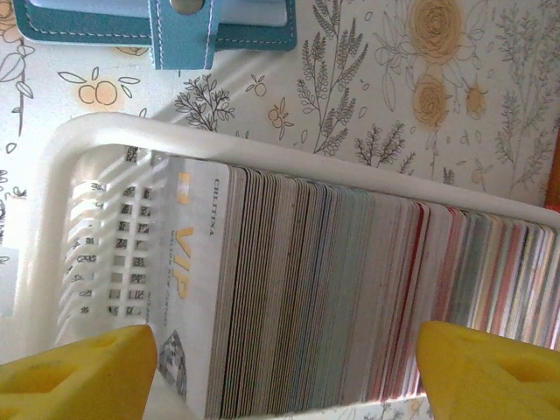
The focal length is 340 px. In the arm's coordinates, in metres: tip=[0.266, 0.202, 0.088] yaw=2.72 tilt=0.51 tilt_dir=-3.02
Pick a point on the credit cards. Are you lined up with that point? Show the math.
Credit cards: at (333, 297)
Going straight down, the gripper lands at: (260, 311)
Gap right in the picture ≈ 0.027 m
Gap up in the picture ≈ -0.001 m
Picture right, in the arm's axes = (cos(yaw), sin(yaw)) = (cos(2.72), sin(2.72)) = (-0.912, 0.409)
Picture up, in the arm's axes = (-sin(yaw), cos(yaw)) = (-0.409, -0.912)
Move = gap right × picture right + gap up × picture up = 0.027 × (-0.912, 0.409) + (-0.001) × (-0.409, -0.912) = (-0.024, 0.012) m
Goal = tip + move = (0.266, 0.202) + (-0.024, 0.012) = (0.242, 0.214) m
Length of the move = √((-0.024)² + 0.012²) = 0.027 m
Lined up (within 0.02 m)? 0.027 ≥ 0.02, so no
